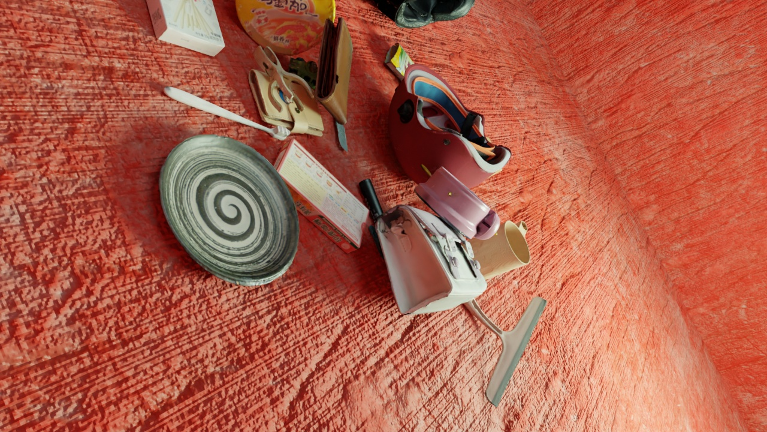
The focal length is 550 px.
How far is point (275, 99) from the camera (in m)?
0.766
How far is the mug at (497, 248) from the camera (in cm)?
101.6
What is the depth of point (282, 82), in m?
0.735
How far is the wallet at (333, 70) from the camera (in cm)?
78.9
